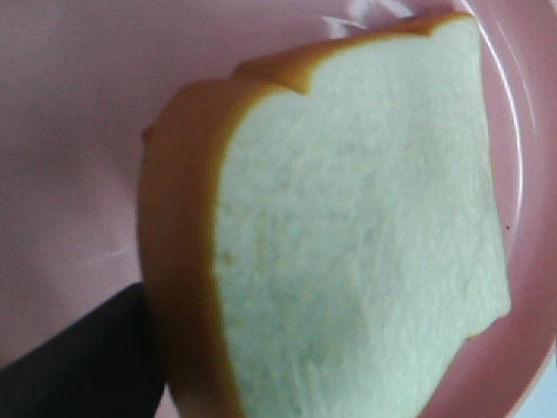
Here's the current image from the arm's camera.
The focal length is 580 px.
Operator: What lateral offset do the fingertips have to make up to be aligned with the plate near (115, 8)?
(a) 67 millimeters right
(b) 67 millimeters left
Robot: (b)
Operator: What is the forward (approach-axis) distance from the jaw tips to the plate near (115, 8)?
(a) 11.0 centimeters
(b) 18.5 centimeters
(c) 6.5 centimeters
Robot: (c)
